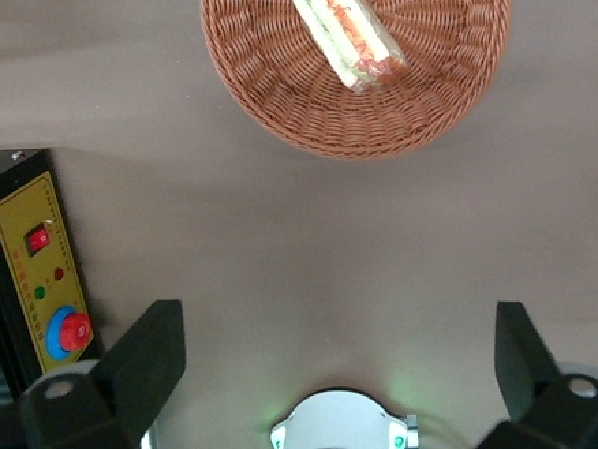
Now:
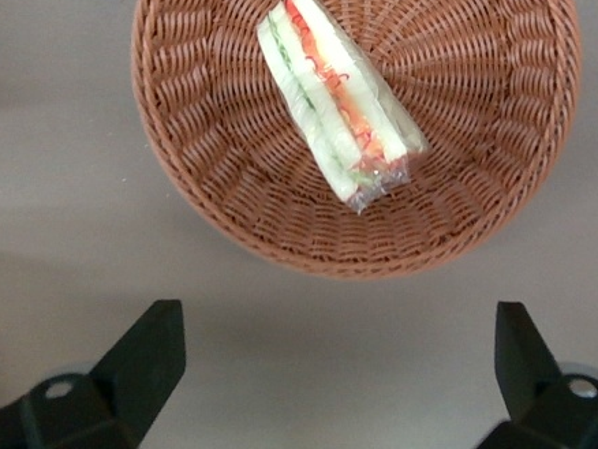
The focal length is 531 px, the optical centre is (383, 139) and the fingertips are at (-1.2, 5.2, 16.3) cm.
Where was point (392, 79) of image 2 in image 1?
[381, 16]
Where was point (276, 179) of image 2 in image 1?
[299, 92]
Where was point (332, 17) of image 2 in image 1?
out of view
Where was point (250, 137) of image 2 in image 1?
[280, 61]
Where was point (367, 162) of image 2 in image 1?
[364, 62]
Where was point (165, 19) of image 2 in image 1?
out of view
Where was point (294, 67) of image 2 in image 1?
[313, 5]
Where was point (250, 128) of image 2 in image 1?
[280, 55]
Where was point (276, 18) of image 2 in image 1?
out of view
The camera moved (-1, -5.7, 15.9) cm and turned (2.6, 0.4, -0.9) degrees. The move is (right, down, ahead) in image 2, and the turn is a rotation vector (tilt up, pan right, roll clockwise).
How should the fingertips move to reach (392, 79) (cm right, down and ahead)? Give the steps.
In image 1: (381, 16)
Lens distortion: small
Without the rotation = (381, 16) rotated by (-2.6, -0.4, 0.9) degrees = (379, 41)
Shift in y = 41 - 79 = -38 px
Pixels from centre = 41 - 139 = -98 px
Depth = (focal length · move down - pixels from centre · move ahead) / shift = (531 · (-5.7) - (-98) · 15.9) / (-38) = (-3026.7 - (-1558.2)) / (-38) = -1468.5 / (-38) = 38.6 cm
Right of the camera = (x - centre x) · depth / focal length = (392 - 383) · 38.6 / 531 = 0.7 cm
Down from the camera = (y - centre y) · depth / focal length = (79 - 139) · 38.6 / 531 = -4.4 cm
Offset = (right, down, depth) - fingertips = (0.7, -4.4, 38.6) - (-1.2, 5.2, 16.3) = (1.9, -9.6, 22.3) cm
Would the fingertips close on that exact spot? no
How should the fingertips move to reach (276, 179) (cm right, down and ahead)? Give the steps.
In image 1: (299, 92)
Lens distortion: small
Without the rotation = (299, 92) rotated by (-2.6, -0.4, 0.9) degrees = (296, 115)
Shift in y = 115 - 179 = -64 px
Pixels from centre = 115 - 139 = -24 px
Depth = (focal length · move down - pixels from centre · move ahead) / shift = (531 · (-5.7) - (-24) · 15.9) / (-64) = (-3026.7 - (-381.6)) / (-64) = -2645.1 / (-64) = 41.3 cm
Right of the camera = (x - centre x) · depth / focal length = (276 - 383) · 41.3 / 531 = -8.3 cm
Down from the camera = (y - centre y) · depth / focal length = (179 - 139) · 41.3 / 531 = 3.1 cm
Offset = (right, down, depth) - fingertips = (-8.3, 3.1, 41.3) - (-1.2, 5.2, 16.3) = (-7.1, -2.1, 25.0) cm
Would the fingertips close on that exact spot? no
